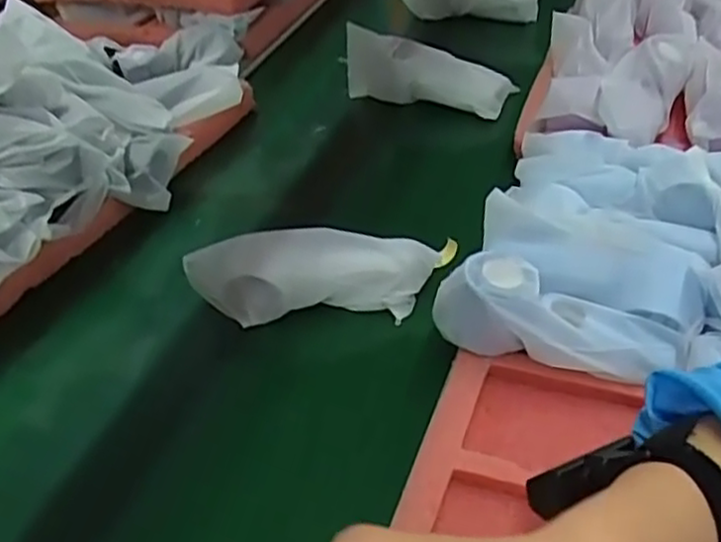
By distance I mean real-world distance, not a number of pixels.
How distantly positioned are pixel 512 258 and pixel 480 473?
0.496 feet

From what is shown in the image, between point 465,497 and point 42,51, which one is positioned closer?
point 465,497

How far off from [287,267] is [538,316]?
207 millimetres

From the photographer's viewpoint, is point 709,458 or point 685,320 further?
point 685,320

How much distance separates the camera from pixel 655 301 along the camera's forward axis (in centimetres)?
46.5

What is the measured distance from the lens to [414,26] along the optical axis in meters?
1.063

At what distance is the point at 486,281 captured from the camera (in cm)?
47.3

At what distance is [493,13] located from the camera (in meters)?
0.982

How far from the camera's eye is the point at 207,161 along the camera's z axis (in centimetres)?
82.5

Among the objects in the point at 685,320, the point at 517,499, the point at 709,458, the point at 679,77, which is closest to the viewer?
the point at 709,458

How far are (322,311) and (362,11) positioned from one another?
27.84 inches

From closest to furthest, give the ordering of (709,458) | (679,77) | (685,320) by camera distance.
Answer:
(709,458) < (685,320) < (679,77)

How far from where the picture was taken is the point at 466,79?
0.792 m

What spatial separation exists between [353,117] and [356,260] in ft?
1.164

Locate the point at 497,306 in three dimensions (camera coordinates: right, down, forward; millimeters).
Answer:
(92, 24, 466)

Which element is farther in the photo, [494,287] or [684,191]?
[684,191]

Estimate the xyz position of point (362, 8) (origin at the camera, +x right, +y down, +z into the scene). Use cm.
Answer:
(0.5, -41.1, 113.4)

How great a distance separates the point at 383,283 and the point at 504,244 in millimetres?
102

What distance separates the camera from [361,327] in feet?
1.936

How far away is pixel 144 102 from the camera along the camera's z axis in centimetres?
72.2

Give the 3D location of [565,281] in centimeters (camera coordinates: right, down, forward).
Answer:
(14.6, 0.7, 49.6)

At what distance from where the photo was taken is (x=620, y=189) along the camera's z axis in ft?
1.862
